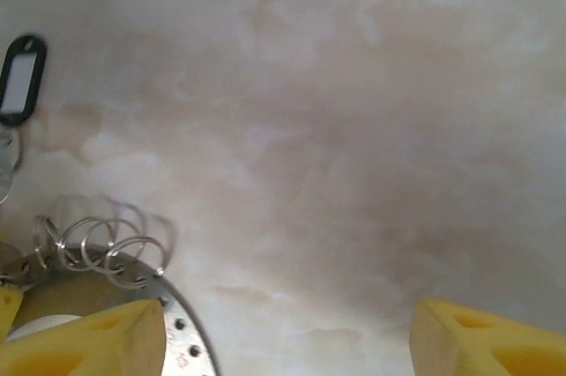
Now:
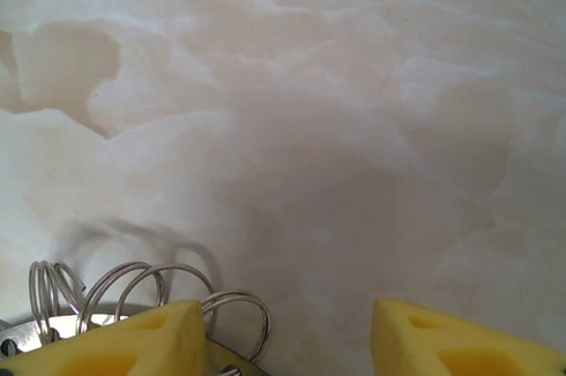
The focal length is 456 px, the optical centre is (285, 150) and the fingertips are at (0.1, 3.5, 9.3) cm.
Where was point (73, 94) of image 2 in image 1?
[74, 142]
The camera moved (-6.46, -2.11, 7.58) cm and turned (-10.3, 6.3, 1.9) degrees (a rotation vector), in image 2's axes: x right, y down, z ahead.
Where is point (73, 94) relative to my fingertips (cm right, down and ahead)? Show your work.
Match in image 1: (74, 142)
Lens distortion: small
With the camera's turn undone = (74, 142) rotated by (10.3, -6.3, -1.9) degrees = (3, 64)
Parallax in x = 3 - 73 = -70 px
Pixels from centre = 3 - 285 = -282 px
Depth = (focal length * move right - pixels from centre * move ahead) / parallax = (456 * (-6.46) - (-282) * 7.58) / (-70) = (-2945.76 - (-2137.56)) / (-70) = -808.2 / (-70) = 11.5 cm
Right of the camera = (x - centre x) * depth / focal length = (73 - 285) * 11.5 / 456 = -5.3 cm
Down from the camera = (y - centre y) * depth / focal length = (94 - 150) * 11.5 / 456 = -1.4 cm
Offset = (right, down, depth) - fingertips = (-5.3, -1.4, 11.5) - (0.1, 3.5, 9.3) = (-5.4, -4.9, 2.2) cm
Would closing now pinch that exact spot? no
